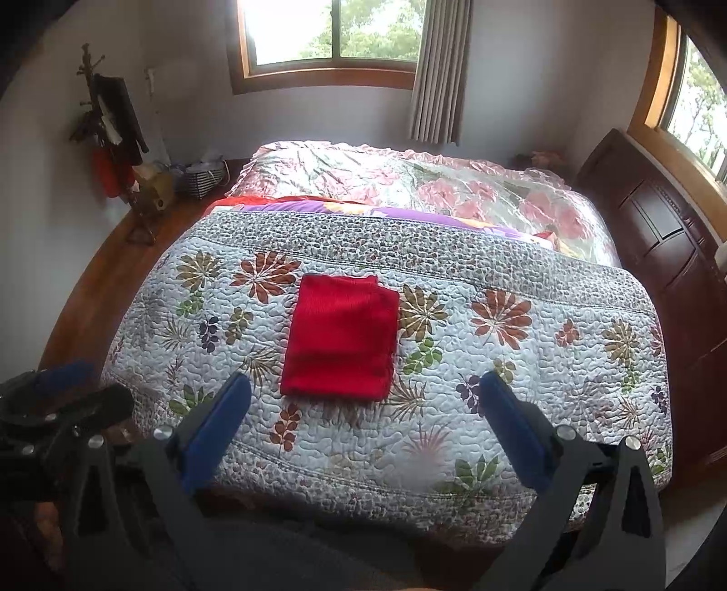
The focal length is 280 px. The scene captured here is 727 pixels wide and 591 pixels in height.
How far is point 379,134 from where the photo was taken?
1.789 metres

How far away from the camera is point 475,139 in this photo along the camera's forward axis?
1.649 meters

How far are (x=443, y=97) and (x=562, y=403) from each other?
1802mm

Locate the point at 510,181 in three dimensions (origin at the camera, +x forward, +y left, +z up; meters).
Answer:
(1.241, -0.767, 0.621)

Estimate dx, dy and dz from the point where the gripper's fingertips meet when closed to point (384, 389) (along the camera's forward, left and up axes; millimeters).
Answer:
(364, -32, -131)

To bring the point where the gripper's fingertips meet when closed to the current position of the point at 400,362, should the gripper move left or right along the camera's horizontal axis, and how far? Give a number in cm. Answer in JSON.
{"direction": "right", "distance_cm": 6.3}

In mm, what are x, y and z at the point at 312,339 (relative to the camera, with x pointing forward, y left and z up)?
(548, 109, -82)

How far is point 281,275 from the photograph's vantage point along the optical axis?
638 millimetres

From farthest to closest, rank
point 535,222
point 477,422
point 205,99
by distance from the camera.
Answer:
point 205,99, point 535,222, point 477,422

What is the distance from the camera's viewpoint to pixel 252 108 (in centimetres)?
162.7

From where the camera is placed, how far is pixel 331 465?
1.410 ft

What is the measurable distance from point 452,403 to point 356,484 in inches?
9.11

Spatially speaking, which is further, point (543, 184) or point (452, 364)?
point (543, 184)

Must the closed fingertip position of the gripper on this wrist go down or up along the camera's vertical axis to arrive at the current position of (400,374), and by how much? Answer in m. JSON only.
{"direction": "down", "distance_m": 0.108}

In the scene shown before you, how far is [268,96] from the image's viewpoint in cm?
155.4

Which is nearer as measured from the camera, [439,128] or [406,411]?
[406,411]

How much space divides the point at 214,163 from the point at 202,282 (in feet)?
5.962

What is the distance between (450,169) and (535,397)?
3.973 ft

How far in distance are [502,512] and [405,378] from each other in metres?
0.355

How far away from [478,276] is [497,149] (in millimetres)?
1647

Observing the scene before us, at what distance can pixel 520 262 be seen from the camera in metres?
0.617

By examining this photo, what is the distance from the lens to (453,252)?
0.642 metres

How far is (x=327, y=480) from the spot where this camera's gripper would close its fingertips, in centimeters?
41.1

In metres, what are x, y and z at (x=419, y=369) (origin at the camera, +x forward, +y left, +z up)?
(0.513, -0.101, -0.136)

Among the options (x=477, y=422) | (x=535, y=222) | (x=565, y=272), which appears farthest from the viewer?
(x=535, y=222)

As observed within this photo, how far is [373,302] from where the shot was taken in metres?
0.586
